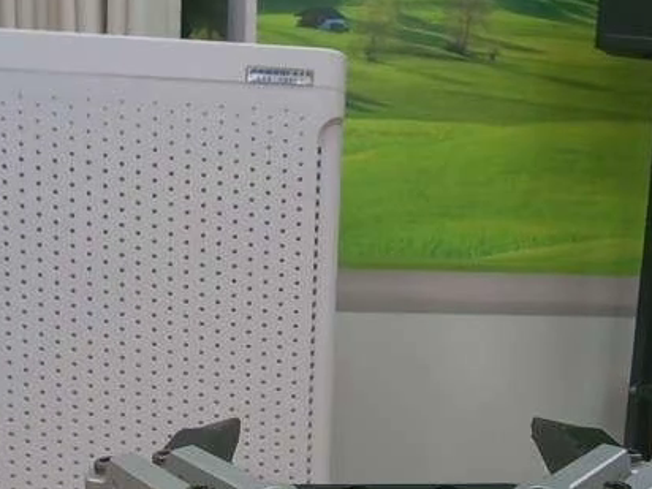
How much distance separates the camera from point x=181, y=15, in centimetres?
Its depth is about 118.8 centimetres.
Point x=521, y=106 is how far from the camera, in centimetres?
It's roughly 121.5 centimetres from the lens.
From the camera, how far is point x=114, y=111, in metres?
Close to 0.672 metres.
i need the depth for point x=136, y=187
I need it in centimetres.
Its depth is about 67.8 centimetres.
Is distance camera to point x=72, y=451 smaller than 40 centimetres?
No
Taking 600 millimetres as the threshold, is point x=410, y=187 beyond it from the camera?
Yes
